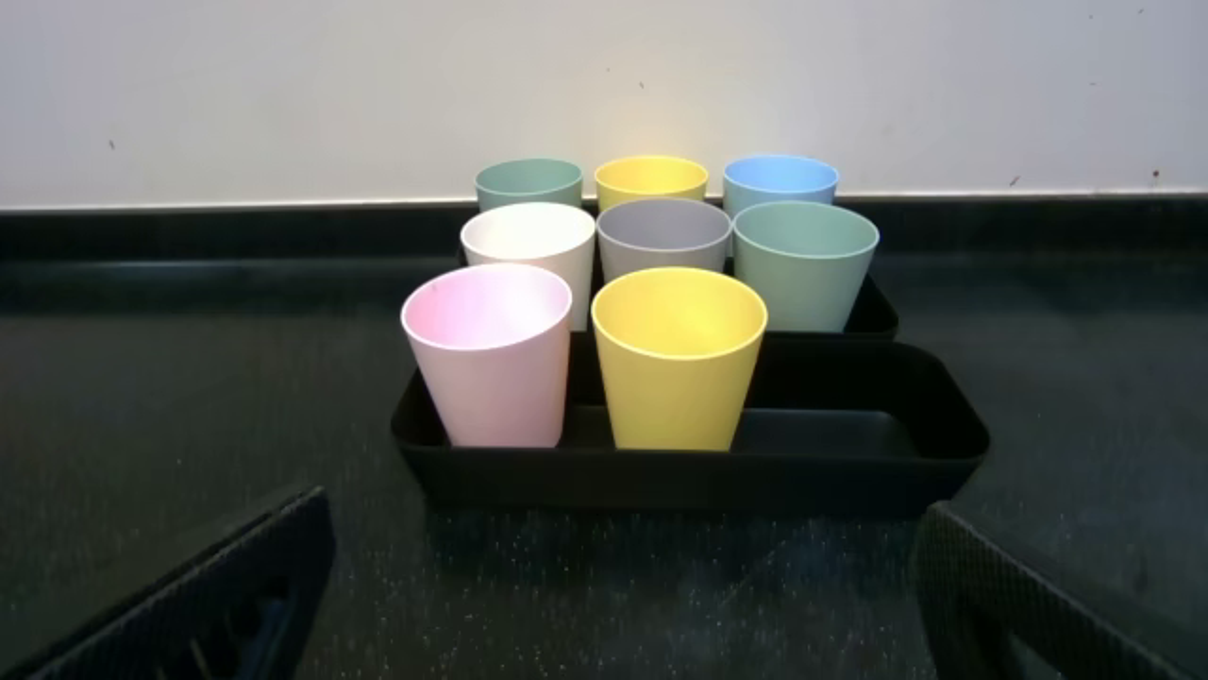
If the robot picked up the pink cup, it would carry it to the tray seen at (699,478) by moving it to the right in the frame.
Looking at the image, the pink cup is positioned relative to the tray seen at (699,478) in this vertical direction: up.
